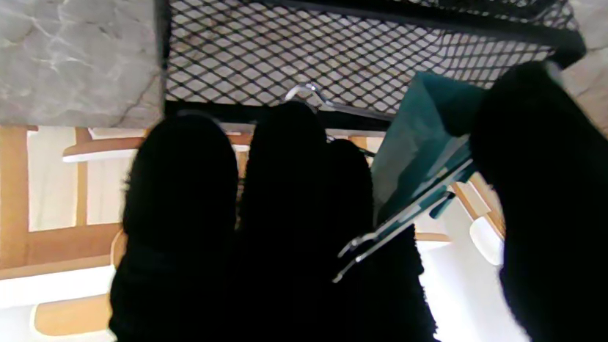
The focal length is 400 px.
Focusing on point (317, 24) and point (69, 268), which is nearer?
point (317, 24)

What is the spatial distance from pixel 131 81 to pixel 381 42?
0.159 metres

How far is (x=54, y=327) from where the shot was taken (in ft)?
0.789

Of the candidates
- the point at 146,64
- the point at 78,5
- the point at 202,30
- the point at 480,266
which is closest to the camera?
the point at 78,5

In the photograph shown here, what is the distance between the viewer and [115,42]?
0.228m

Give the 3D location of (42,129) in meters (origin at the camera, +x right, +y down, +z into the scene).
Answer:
(-0.191, -0.030, 0.309)

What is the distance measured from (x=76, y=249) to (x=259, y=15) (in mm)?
189

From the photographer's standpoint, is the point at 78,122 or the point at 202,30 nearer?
the point at 202,30

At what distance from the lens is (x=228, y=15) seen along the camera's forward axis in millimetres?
215

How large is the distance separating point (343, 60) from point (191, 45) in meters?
0.093

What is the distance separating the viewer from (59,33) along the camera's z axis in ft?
0.713

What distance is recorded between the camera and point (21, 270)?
0.837 feet

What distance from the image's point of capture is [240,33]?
0.755 feet

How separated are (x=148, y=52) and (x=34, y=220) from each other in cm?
13.9

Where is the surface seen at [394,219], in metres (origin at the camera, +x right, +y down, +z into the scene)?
(0.022, 0.011, 0.094)

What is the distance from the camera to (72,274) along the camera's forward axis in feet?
0.847

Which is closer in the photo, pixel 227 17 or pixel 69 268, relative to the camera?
pixel 227 17

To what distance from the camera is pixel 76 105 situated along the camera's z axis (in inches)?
11.22

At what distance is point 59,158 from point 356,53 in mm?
225

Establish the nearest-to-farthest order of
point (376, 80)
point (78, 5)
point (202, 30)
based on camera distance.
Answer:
point (78, 5), point (202, 30), point (376, 80)

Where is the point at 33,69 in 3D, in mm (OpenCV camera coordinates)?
(-156, -58, 244)

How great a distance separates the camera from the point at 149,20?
0.704 feet

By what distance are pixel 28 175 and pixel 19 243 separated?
0.052 metres
